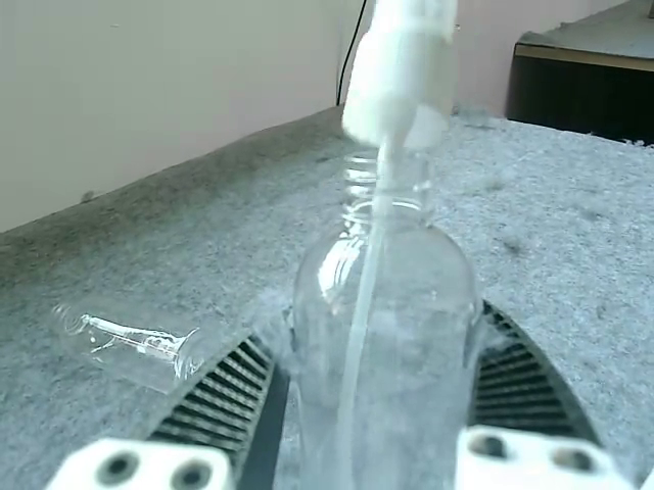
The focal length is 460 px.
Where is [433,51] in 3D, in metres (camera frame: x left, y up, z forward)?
(-0.024, 0.044, 0.106)

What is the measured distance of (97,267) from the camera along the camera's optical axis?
368mm

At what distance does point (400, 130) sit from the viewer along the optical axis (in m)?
0.11

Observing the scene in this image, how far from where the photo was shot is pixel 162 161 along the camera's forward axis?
505 mm

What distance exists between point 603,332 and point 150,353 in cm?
28.6

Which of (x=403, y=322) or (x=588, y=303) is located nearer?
(x=403, y=322)

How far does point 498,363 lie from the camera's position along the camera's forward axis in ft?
0.33

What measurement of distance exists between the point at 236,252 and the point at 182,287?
2.16 inches

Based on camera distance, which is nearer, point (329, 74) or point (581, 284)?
point (581, 284)

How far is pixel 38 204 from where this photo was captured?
429 mm

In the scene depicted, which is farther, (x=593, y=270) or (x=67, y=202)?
(x=67, y=202)

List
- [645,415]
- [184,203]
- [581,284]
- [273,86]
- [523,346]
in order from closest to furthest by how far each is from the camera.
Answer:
[523,346] → [645,415] → [581,284] → [184,203] → [273,86]

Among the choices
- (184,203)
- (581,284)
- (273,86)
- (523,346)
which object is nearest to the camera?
(523,346)

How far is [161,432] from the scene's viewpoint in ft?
0.29

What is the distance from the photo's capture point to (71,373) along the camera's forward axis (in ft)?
0.92

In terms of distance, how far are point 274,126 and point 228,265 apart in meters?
0.29

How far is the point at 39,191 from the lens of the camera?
42.6 cm

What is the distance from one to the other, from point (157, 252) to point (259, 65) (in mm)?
278

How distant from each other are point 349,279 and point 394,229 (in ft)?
0.06

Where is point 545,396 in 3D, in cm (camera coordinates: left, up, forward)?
(-4.2, -3.0, 9.0)

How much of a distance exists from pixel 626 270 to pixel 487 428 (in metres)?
0.32

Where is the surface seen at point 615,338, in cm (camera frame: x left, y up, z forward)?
(-18.0, -6.0, 28.8)

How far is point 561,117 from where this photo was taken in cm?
105.4
